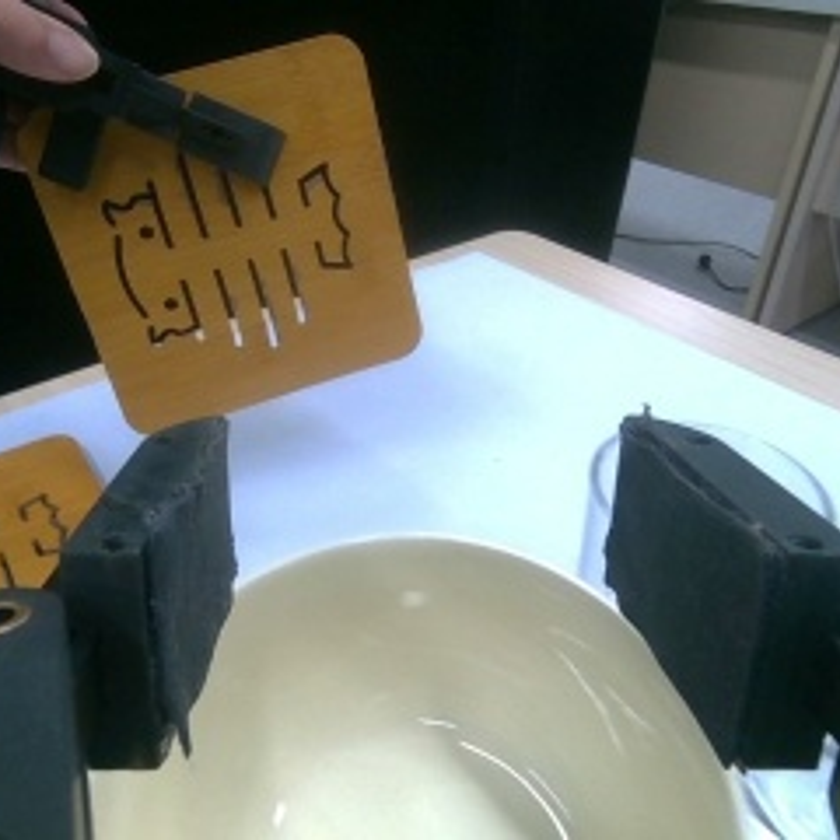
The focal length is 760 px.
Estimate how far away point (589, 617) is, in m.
0.156
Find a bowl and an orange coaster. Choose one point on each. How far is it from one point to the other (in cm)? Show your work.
Bowl: pixel (439, 701), depth ≈ 19.5 cm
Orange coaster: pixel (236, 274), depth ≈ 32.8 cm
Gap across the image ≈ 15.3 cm
Depth gap = 32.8 - 19.5 = 13.3 cm
Straight-line distance = √(gap across the image² + depth gap²) = √(15.3² + 13.3²) = 20.3 cm
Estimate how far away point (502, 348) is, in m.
0.485
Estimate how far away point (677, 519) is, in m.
0.085
